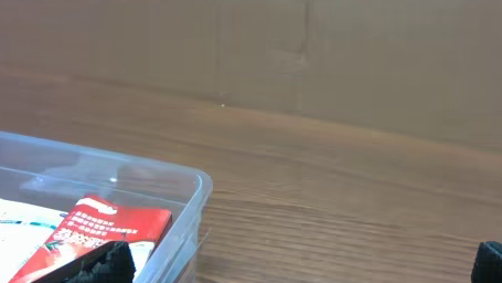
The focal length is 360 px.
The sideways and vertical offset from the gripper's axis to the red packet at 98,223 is 14.4cm left and 9.7cm down.
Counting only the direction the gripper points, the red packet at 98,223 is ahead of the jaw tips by 13.2cm.
